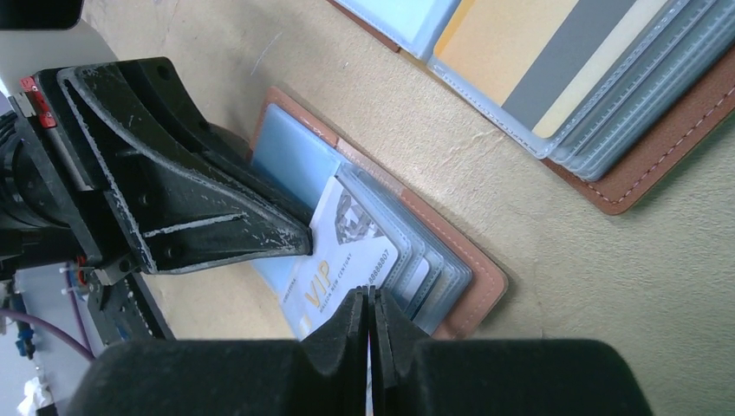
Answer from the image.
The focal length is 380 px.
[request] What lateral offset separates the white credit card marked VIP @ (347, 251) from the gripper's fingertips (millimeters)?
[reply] 10 mm to the left
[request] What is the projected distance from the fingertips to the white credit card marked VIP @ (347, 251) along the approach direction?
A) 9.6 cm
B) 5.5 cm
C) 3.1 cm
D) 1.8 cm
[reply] D) 1.8 cm
